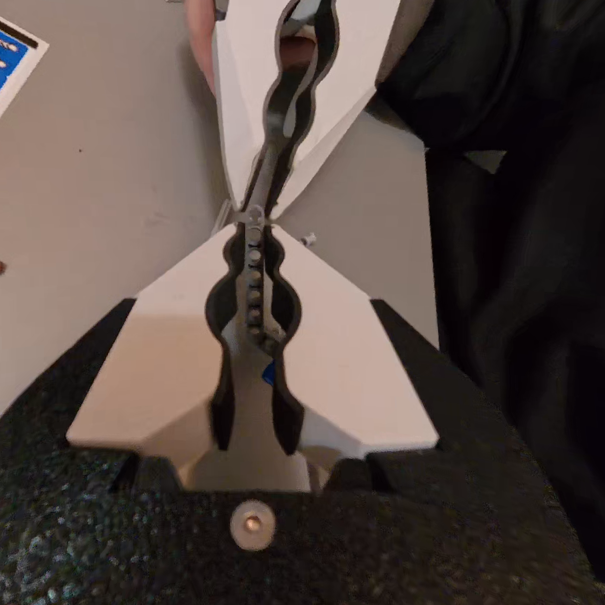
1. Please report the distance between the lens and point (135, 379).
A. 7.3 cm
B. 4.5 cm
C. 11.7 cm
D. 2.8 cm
A. 7.3 cm
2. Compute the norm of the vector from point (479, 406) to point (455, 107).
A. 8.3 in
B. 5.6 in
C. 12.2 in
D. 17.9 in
C. 12.2 in
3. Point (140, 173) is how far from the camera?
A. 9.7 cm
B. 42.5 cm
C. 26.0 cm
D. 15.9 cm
D. 15.9 cm
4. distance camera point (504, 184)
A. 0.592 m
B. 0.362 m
B. 0.362 m
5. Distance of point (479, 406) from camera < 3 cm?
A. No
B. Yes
A. No
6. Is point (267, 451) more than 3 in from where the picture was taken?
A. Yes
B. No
A. Yes
